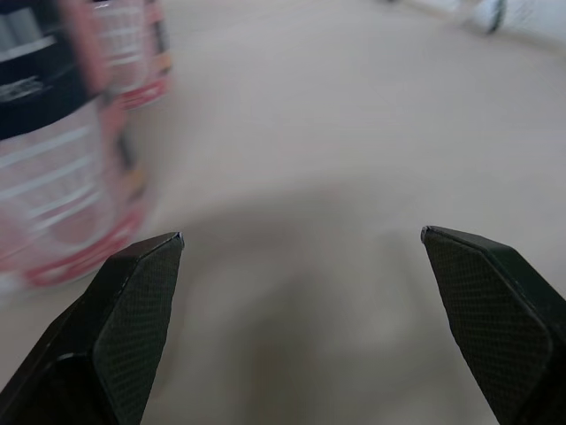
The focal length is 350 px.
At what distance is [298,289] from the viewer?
0.365 feet

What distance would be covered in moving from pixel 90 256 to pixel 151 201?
0.107ft

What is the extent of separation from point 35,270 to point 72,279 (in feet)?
0.035

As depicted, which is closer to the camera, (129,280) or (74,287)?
(129,280)

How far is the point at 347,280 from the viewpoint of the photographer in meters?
0.114

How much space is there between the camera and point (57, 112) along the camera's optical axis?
8.5 centimetres

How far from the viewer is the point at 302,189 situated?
145 millimetres

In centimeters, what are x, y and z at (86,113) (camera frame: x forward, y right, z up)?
(9.2, -5.3, 2.6)

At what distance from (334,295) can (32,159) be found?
0.091 meters

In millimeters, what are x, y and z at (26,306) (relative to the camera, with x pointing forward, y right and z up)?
(103, -77, -28)

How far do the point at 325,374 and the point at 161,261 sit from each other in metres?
0.052

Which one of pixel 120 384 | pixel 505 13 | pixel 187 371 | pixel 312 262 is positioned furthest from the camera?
pixel 505 13

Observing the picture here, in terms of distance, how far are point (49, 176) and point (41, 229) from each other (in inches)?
0.71

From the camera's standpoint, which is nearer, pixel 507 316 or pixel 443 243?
pixel 507 316

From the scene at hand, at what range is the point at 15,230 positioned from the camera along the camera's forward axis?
95mm

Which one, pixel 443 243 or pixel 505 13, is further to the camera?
pixel 505 13

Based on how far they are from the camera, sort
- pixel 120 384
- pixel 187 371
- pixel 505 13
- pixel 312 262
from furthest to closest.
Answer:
1. pixel 505 13
2. pixel 312 262
3. pixel 187 371
4. pixel 120 384

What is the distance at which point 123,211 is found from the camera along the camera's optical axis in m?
0.115

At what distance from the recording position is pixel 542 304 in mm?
60

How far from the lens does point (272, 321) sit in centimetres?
10.3

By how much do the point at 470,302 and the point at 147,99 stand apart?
0.180 meters

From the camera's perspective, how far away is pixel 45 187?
0.091 meters

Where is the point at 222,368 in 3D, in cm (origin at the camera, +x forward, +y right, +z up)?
(8.9, -1.6, -4.0)
